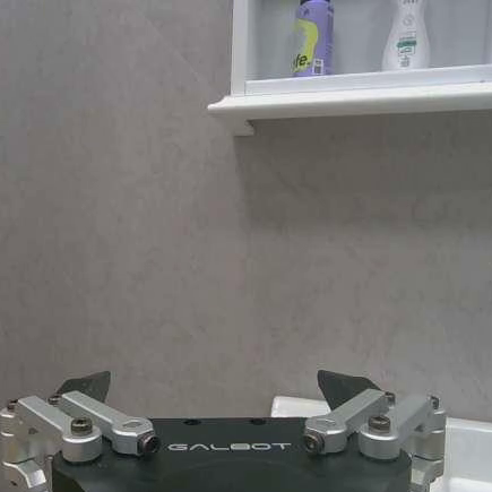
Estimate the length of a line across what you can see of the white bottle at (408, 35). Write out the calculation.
Real size ≈ 3.7 cm
Edges: (390, 35), (426, 35)
Apparent size = 426 - 390 = 36 px
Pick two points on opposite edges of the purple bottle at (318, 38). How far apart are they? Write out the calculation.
Real size ≈ 3.9 cm
Edges: (297, 38), (331, 38)
Apparent size = 331 - 297 = 34 px
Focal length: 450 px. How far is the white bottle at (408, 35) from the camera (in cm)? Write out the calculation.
Depth = focal length × real size / apparent size = 450 × 3.7 / 36 = 46.2 cm
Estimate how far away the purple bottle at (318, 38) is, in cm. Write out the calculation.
Depth = focal length × real size / apparent size = 450 × 3.9 / 34 = 51.6 cm
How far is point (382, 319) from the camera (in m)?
0.58
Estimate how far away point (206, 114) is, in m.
0.63
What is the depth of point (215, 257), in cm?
64.5
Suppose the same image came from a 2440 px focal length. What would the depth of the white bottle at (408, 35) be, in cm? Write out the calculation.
Depth = focal length × real size / apparent size = 2440 × 3.7 / 36 = 250.8 cm
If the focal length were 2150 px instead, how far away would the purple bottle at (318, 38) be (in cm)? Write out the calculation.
Depth = focal length × real size / apparent size = 2150 × 3.9 / 34 = 246.6 cm
